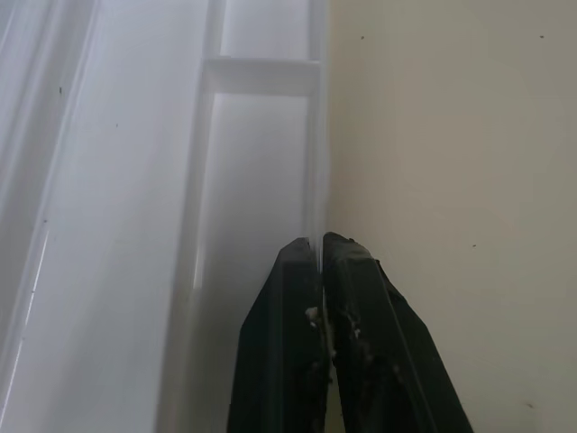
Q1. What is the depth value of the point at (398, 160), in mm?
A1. 106 mm.

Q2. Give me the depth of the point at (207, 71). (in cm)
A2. 11.9 cm.

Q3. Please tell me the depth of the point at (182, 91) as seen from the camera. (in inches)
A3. 4.6 in.

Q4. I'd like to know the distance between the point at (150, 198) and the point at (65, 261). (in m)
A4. 0.029 m.

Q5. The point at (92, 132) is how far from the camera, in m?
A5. 0.113 m.

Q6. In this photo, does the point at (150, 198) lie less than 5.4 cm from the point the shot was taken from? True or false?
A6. False.

